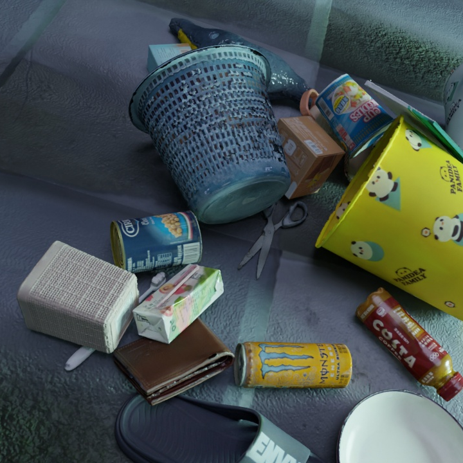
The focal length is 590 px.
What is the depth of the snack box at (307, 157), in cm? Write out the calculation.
Edge pixels: (309, 116), (309, 194)
True span ≈ 12.8 cm
Apparent span = 194 - 116 = 78 px
Depth = focal length × true span / apparent span = 590 × 12.8 / 78 = 96.8 cm
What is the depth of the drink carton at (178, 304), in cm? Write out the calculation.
Edge pixels: (140, 335), (216, 268)
True span ≈ 13.1 cm
Apparent span = √((216 - 140)² + (335 - 268)²) = 101 px
Depth = focal length × true span / apparent span = 590 × 13.1 / 101 = 76.5 cm
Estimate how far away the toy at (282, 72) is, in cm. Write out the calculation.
Edge pixels: (171, 19), (298, 103)
True span ≈ 28.2 cm
Apparent span = √((298 - 171)² + (103 - 19)²) = 152 px
Depth = focal length × true span / apparent span = 590 × 28.2 / 152 = 109.5 cm
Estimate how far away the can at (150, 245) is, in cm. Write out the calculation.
Edge pixels: (111, 249), (201, 237)
True span ≈ 12.5 cm
Apparent span = √((201 - 111)² + (249 - 237)²) = 91 px
Depth = focal length × true span / apparent span = 590 × 12.5 / 91 = 81.0 cm
